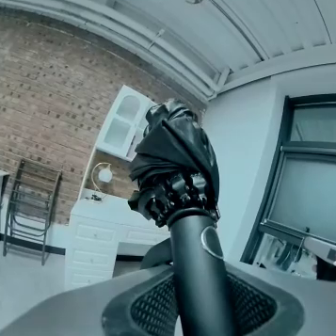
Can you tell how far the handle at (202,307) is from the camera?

Somewhere near 6.0 cm.

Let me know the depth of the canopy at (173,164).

11.3 cm.

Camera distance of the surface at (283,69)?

Around 110.4 cm.

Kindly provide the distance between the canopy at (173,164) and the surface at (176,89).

About 222.5 cm.

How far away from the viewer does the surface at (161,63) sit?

Roughly 170.1 cm.

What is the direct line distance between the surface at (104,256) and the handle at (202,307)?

Looks like 127.7 cm.

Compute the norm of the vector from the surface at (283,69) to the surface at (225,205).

I get 163.1 cm.

